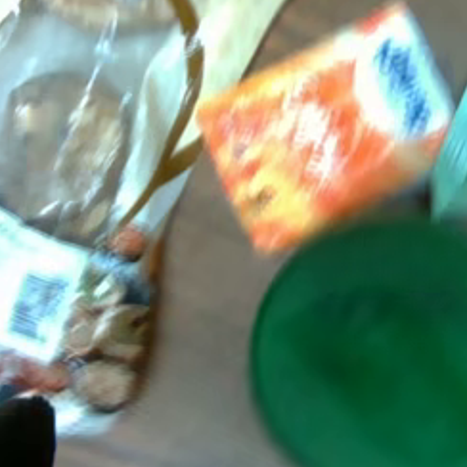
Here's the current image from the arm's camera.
Query: Camera distance of the small orange packet at (326, 131) (m)?
Result: approx. 0.192 metres
Query: The length of the small orange packet at (326, 131) is what (m)?
Result: approx. 0.075 metres
Query: What's the grasp width for the small orange packet at (326, 131) (m)?
Result: approx. 0.052 metres
